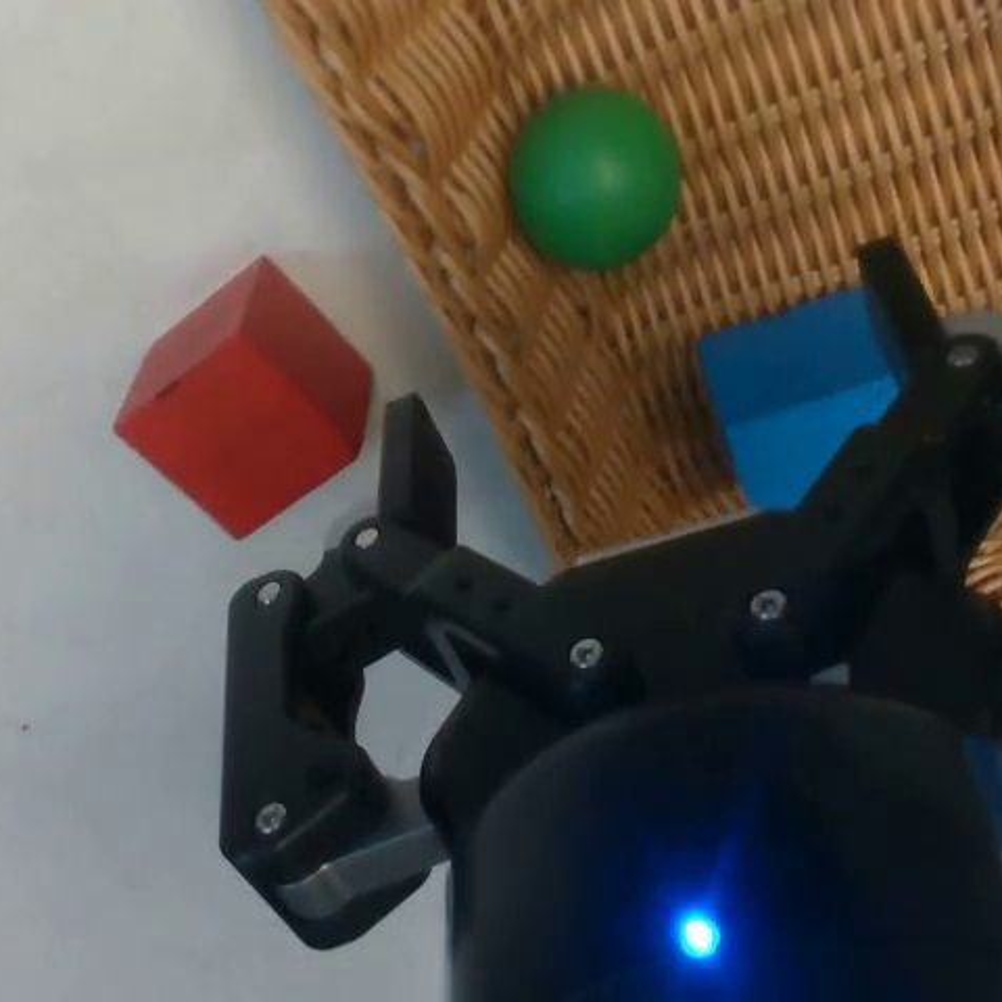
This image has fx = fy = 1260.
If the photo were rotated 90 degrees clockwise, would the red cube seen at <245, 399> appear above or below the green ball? above
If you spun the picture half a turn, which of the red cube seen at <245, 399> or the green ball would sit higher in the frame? the red cube
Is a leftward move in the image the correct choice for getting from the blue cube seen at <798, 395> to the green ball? yes
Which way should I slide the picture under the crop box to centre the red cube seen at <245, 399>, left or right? right
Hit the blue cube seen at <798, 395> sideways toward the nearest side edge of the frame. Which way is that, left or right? right
